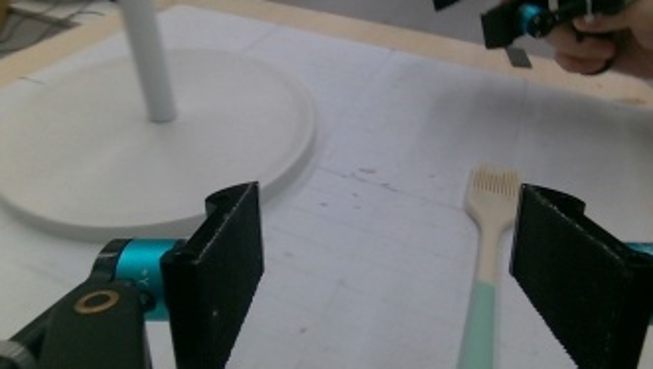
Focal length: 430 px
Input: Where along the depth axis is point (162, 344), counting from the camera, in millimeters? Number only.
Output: 192
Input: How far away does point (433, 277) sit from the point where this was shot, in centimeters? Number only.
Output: 22.2
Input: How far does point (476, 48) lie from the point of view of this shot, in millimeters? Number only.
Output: 470
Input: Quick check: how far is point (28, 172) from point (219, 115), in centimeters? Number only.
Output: 11.9
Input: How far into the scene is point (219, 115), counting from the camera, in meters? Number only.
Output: 0.310
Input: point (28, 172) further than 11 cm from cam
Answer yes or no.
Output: yes
